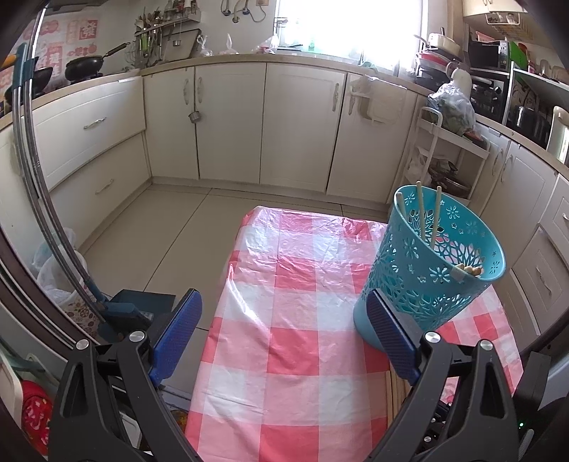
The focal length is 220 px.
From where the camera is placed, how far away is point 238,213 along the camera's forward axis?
1.096 metres

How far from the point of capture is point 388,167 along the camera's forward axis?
3.356ft

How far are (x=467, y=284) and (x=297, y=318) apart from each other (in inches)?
7.25

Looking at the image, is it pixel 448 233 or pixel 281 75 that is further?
pixel 281 75

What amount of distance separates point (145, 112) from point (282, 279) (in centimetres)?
125.1

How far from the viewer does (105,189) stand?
0.814 metres

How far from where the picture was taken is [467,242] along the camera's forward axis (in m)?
0.179

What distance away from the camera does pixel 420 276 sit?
0.134m

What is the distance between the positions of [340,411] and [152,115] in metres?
1.391

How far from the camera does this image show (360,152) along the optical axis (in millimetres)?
998

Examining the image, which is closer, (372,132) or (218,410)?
(218,410)

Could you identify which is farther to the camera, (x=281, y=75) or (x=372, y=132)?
(x=372, y=132)

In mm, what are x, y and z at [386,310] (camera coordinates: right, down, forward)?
(46, 36, 86)

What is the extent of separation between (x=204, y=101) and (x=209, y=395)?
1.144 m

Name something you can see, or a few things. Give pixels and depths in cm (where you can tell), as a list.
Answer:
- red-and-white checked tablecloth [292,320]: 23.9 cm
- mop handle [43,199]
- teal cut-out basket [430,270]: 12.4 cm
- white shelf rack [445,156]: 88.6 cm

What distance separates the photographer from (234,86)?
2.818 feet

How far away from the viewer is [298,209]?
3.821ft

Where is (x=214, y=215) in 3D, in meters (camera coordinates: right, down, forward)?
(-0.346, -0.079, 1.072)
